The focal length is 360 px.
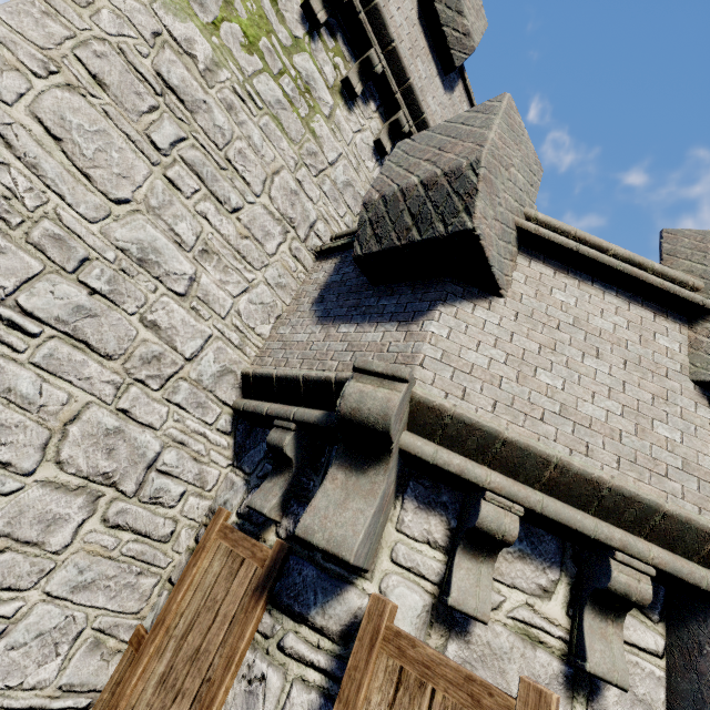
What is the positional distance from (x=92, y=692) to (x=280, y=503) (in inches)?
92.0

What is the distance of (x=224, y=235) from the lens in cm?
411

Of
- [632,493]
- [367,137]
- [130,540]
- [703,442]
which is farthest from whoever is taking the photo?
[367,137]

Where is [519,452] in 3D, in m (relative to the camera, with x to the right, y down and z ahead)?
(1.31, 0.77, 2.82)

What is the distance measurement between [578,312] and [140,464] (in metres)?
4.53

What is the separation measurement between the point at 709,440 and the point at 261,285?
478 centimetres

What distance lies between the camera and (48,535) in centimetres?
295

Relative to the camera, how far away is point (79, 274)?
310cm

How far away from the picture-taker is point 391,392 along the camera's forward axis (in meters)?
2.69

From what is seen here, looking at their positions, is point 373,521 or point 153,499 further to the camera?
point 153,499

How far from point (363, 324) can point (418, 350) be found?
820 mm

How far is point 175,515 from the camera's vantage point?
3.71 meters

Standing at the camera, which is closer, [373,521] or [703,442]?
[373,521]

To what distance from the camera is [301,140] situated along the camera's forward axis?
4.97 meters

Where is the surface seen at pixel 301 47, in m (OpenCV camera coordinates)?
(-0.75, -4.31, 4.97)

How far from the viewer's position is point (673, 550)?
2.82 metres

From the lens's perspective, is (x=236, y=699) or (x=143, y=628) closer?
(x=236, y=699)

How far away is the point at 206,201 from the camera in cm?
396

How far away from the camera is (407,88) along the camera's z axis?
6344 mm

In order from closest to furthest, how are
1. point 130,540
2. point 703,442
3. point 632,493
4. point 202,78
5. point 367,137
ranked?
point 632,493
point 703,442
point 130,540
point 202,78
point 367,137

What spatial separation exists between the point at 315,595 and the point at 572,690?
2002 millimetres

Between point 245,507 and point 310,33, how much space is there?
636 cm

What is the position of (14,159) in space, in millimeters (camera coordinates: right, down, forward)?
(-2675, -1540, 2793)
